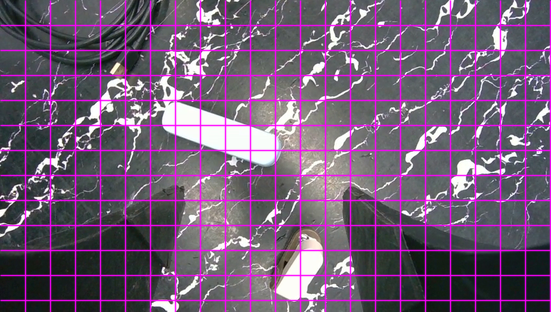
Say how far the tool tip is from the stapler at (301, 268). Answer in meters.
roughly 0.120 meters

